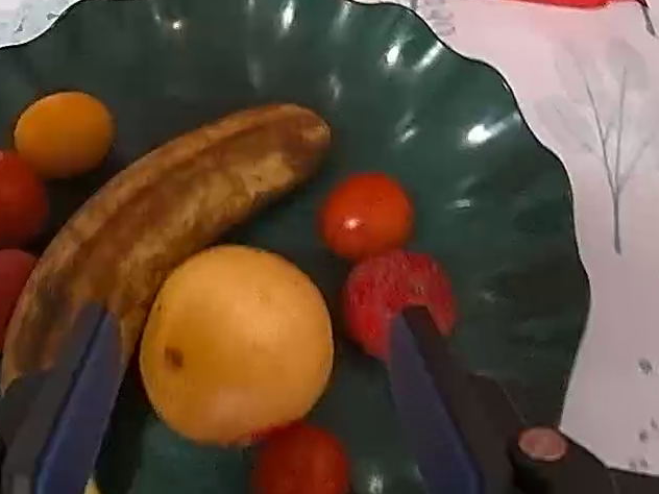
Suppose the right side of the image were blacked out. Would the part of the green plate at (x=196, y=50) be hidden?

no

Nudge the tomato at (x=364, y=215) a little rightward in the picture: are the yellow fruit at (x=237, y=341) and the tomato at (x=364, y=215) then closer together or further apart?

further apart

